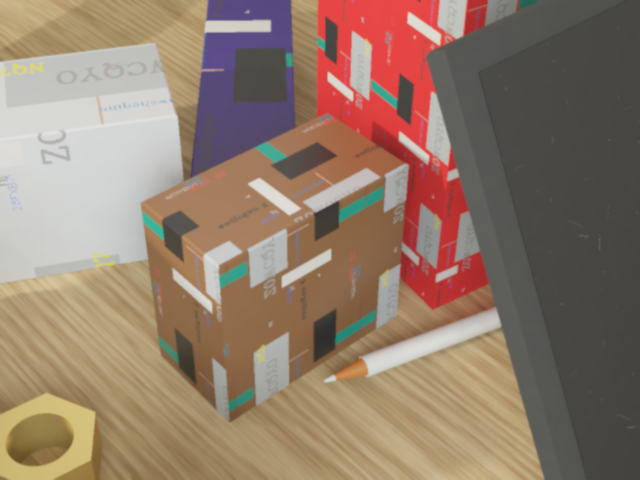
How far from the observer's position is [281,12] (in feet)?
1.920

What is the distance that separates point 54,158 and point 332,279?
0.427 ft

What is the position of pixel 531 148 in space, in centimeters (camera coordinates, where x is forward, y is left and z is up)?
(28.1, -5.8, 2.5)

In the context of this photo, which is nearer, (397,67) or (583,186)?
(583,186)

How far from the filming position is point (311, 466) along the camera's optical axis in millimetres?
394

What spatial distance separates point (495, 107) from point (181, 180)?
21.5 cm

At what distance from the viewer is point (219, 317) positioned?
1.219 feet

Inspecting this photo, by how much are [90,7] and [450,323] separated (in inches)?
14.14

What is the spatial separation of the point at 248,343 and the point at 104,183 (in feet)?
0.360

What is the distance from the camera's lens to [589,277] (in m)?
0.299

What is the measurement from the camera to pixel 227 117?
0.504 metres

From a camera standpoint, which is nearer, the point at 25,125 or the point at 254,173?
the point at 254,173

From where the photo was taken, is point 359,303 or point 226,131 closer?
point 359,303

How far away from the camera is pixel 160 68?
18.27 inches

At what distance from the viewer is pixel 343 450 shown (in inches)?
15.74

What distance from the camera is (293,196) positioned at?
0.384 metres

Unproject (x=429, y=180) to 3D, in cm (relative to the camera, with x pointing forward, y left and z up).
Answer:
(42.2, -4.5, 2.4)
